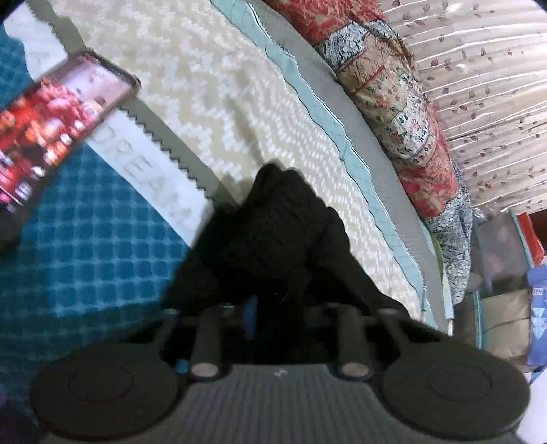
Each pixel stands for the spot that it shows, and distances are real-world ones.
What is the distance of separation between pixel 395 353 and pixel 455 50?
1342mm

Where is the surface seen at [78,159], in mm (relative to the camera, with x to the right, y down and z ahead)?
(-120, -45, 112)

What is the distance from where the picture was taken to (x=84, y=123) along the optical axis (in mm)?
115

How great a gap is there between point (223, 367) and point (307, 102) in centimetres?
39.7

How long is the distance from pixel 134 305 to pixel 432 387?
135 mm

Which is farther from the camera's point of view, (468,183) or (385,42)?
(468,183)

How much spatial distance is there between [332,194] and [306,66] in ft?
0.936

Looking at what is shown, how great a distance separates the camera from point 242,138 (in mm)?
211

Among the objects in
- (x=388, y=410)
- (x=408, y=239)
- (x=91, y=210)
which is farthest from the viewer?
(x=408, y=239)

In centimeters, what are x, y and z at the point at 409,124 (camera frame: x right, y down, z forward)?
(33.6, -28.8, 55.5)

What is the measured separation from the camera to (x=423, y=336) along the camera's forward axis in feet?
0.243

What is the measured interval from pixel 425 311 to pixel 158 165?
0.677m

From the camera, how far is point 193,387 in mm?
52

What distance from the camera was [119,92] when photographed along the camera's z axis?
13.7 centimetres

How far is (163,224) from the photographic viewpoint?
0.143m

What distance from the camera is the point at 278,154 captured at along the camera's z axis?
0.254 metres

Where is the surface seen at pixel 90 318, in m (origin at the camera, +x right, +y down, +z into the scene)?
(-0.095, 0.042, 0.096)

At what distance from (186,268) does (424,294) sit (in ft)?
2.076

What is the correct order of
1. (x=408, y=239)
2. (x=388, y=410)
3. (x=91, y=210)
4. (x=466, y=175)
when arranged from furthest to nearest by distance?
(x=466, y=175)
(x=408, y=239)
(x=91, y=210)
(x=388, y=410)

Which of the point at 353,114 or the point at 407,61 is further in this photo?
the point at 407,61

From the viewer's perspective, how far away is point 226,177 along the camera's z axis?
7.57 inches

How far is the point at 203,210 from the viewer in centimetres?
16.9

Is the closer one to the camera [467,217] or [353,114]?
[353,114]
